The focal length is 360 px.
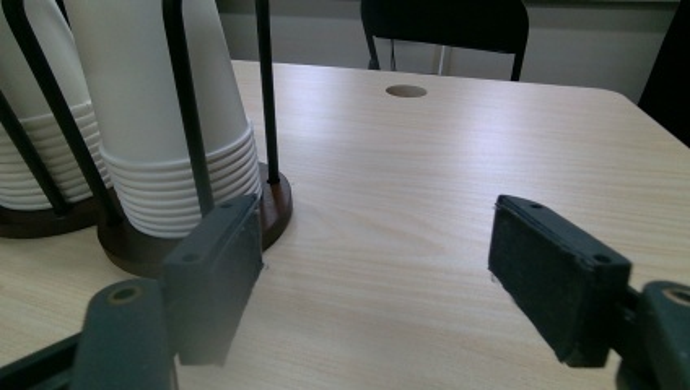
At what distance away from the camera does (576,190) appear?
24.0 centimetres

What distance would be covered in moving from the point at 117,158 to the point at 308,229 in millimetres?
101

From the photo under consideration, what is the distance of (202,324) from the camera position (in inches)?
2.84

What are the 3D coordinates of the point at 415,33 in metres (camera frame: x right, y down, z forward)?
(0.191, -0.433, 0.947)

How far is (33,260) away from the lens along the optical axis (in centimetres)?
18.4

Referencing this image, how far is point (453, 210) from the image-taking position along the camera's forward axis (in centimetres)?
22.2

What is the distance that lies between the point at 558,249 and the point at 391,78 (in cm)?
42.9

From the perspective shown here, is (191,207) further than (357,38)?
No

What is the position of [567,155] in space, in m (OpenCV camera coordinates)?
(0.180, -0.032, 0.284)

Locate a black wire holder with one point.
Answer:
(186,98)

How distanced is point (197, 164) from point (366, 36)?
1017 mm

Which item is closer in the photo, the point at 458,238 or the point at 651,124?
the point at 458,238

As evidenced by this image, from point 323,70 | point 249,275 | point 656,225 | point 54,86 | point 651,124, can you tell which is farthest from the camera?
point 323,70

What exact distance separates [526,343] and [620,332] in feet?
0.30

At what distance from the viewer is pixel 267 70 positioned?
0.19m

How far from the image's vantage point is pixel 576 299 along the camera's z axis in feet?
0.22

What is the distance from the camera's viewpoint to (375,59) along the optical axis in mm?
1119

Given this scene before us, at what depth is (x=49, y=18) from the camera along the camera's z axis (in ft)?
0.60
